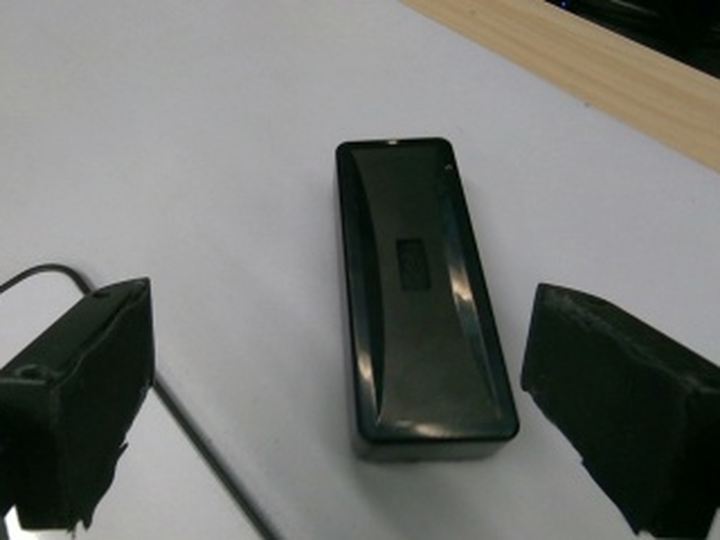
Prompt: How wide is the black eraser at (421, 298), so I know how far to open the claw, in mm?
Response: Something like 48 millimeters.

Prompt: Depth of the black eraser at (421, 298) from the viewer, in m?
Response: That's 0.168 meters.

